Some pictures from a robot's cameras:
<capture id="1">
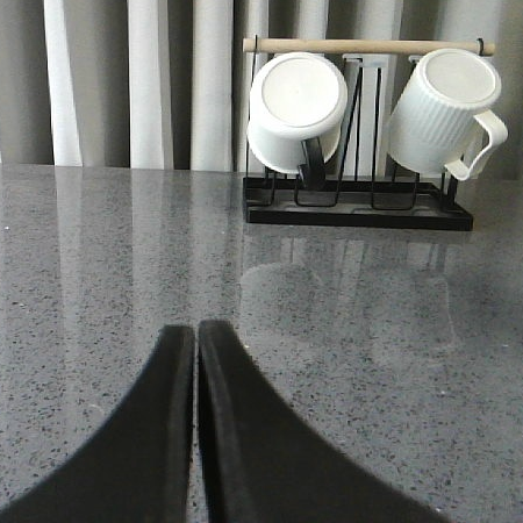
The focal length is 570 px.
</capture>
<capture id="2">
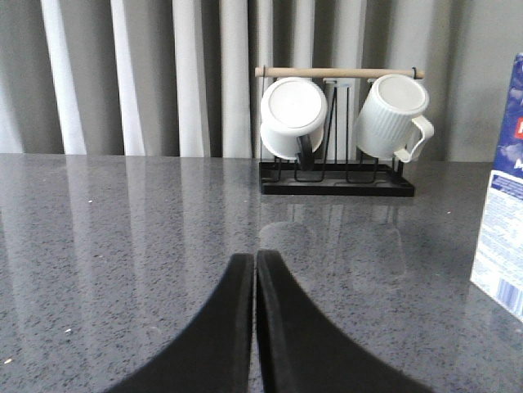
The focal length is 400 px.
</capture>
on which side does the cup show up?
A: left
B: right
B: right

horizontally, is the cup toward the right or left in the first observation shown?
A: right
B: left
A: right

